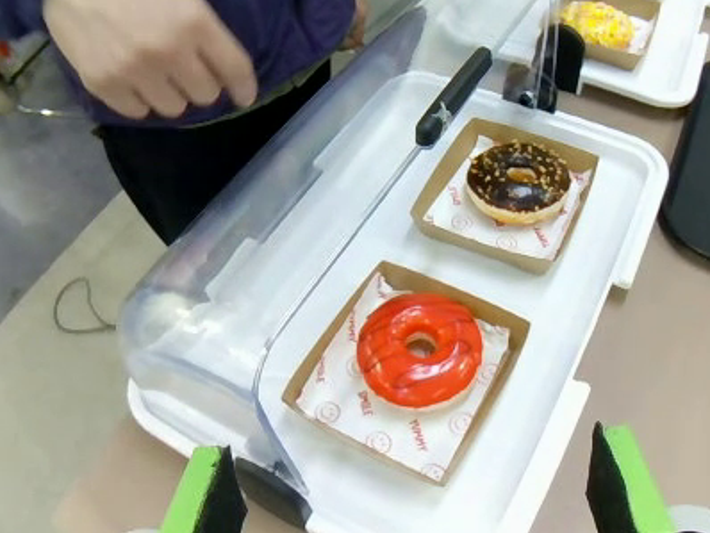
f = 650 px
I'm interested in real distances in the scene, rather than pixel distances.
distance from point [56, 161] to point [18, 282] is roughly 0.54 meters
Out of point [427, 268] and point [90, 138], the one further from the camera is point [90, 138].
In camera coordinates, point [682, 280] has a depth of 0.51 meters.
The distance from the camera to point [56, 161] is 2.13 meters.
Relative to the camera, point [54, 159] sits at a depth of 2.13 meters.
